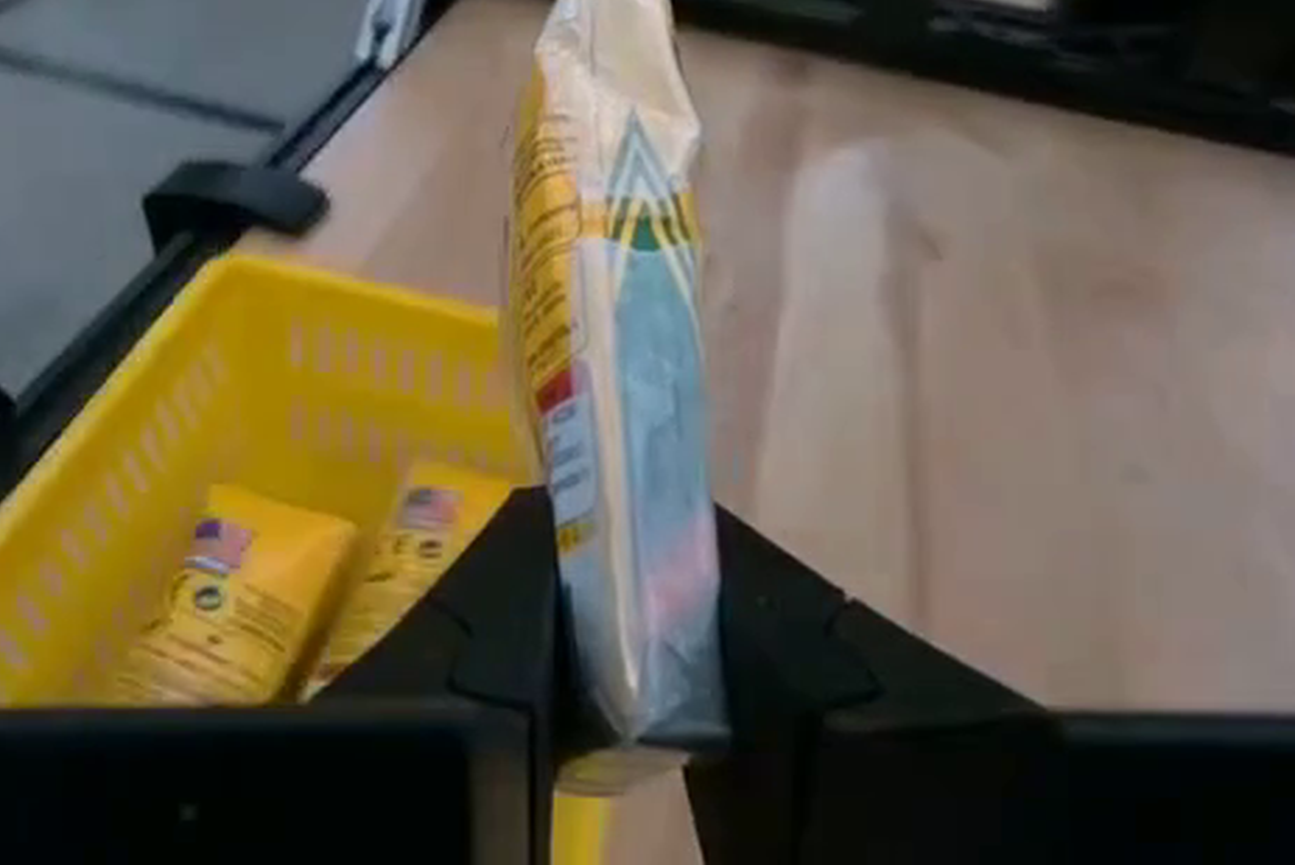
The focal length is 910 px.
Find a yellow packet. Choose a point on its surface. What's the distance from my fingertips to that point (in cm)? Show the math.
Where the fingertips would meet: at (605, 520), depth ≈ 10.9 cm
Yellow packet: at (213, 656), depth ≈ 16.8 cm
Forward = object depth − fingertip depth = 16.8 − 10.9 = 5.9 cm
Right of the fingertips ≈ -6.7 cm
Down from the fingertips ≈ 3.6 cm
Distance = √(forward² + right² + down²) = √(5.9² + (-6.7)² + 3.6²) = 9.6 cm
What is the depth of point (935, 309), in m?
0.316
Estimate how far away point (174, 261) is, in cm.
29.9
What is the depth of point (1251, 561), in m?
0.243
